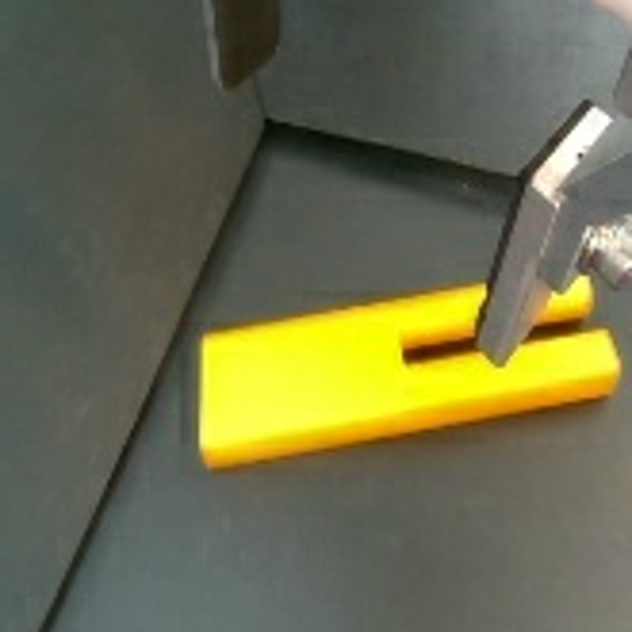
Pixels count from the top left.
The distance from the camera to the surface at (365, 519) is 8.3 inches.
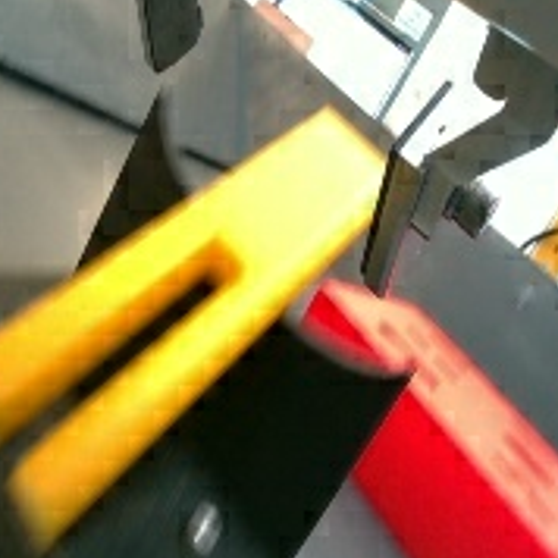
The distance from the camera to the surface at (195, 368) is 5.1 inches.
